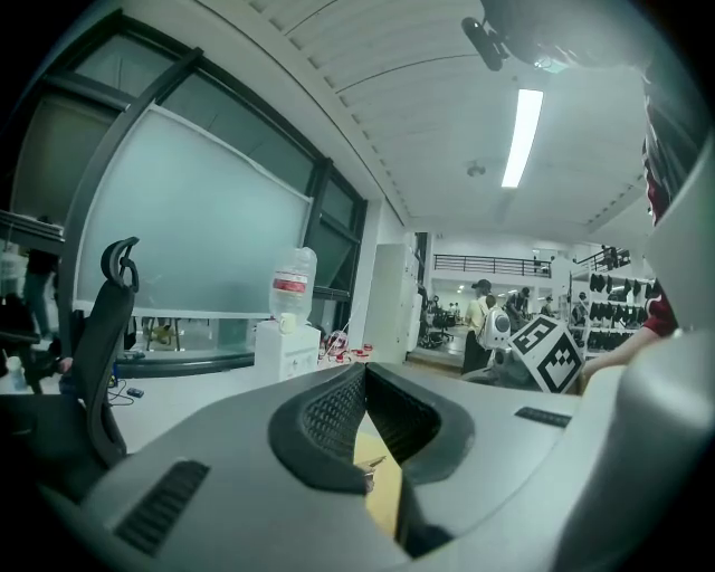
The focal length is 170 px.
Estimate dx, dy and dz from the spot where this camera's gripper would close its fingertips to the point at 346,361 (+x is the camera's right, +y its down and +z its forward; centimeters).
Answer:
(-13.4, 68.3, 140.8)

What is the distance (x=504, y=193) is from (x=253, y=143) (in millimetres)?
3183

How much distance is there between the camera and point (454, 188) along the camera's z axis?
2.156 meters

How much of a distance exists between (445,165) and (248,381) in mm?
3046

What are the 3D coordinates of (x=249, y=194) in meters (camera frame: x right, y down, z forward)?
(-0.863, -0.697, 1.095)

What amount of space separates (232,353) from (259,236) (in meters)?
1.014

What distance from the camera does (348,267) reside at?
2368 millimetres

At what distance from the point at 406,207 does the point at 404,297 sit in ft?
6.079

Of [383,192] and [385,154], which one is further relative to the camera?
[383,192]

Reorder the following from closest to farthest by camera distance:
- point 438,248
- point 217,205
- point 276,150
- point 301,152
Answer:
1. point 217,205
2. point 276,150
3. point 301,152
4. point 438,248

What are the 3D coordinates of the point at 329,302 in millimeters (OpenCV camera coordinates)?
(-450, 264, 2405)

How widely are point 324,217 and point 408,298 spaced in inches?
60.28

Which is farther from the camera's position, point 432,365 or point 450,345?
point 450,345

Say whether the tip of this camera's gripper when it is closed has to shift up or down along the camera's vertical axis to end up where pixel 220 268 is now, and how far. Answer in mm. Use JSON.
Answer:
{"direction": "up", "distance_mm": 162}

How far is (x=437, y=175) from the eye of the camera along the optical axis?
201.3 cm

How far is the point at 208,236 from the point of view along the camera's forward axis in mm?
891

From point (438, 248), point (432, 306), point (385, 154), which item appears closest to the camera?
point (385, 154)

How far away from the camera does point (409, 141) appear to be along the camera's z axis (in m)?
1.554

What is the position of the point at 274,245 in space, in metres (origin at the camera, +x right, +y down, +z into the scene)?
(-0.750, -0.339, 1.366)

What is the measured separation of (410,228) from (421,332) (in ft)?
8.349

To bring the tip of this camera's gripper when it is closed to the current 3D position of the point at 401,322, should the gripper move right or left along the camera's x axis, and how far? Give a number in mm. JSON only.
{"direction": "right", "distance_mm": 537}

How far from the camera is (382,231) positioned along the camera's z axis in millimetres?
2463

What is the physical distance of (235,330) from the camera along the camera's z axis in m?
1.211

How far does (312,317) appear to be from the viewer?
2.244 m

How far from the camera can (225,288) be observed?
1.040 meters

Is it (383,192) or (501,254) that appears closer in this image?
(383,192)

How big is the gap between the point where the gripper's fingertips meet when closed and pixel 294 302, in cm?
87.7
